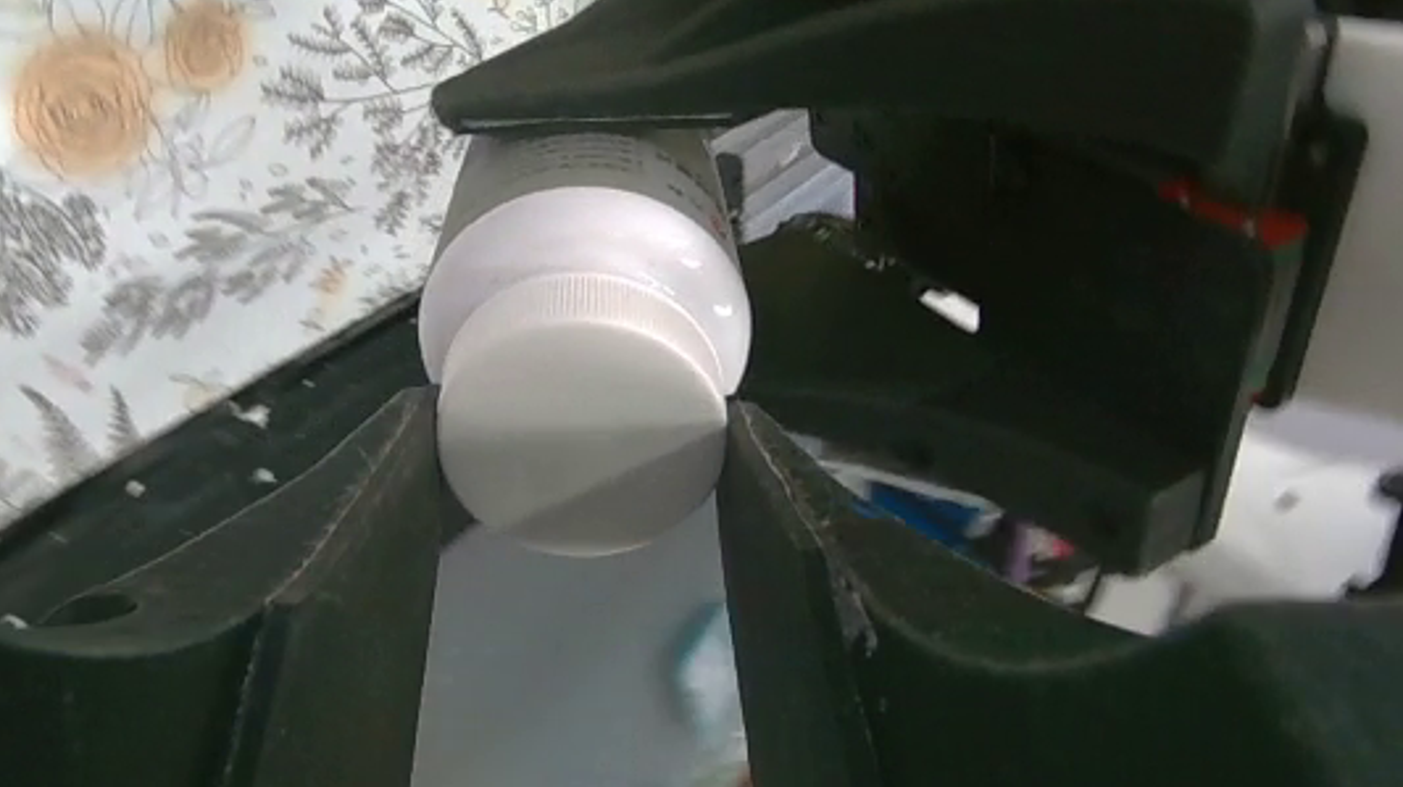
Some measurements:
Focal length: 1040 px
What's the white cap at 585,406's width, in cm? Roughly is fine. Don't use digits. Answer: Four centimetres.
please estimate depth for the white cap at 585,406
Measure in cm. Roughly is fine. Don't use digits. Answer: Thirteen centimetres.
